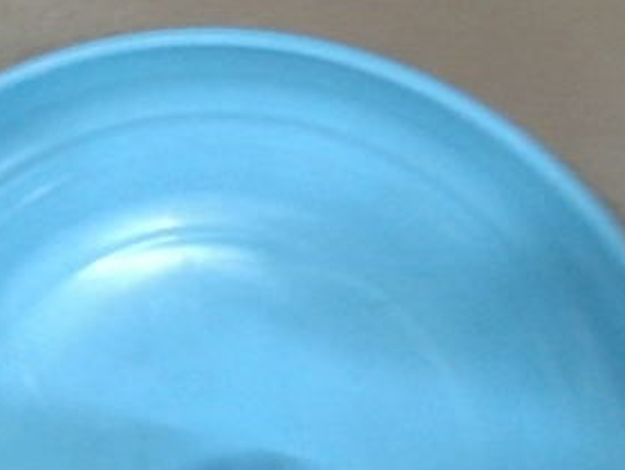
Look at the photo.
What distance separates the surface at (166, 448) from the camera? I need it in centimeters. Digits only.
19.0
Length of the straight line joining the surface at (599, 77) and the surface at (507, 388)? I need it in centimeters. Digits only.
6.8
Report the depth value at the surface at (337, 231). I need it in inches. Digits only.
7.2
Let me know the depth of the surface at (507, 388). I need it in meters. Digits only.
0.184
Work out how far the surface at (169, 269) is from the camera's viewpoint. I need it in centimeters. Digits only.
18.8
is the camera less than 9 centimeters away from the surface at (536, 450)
no
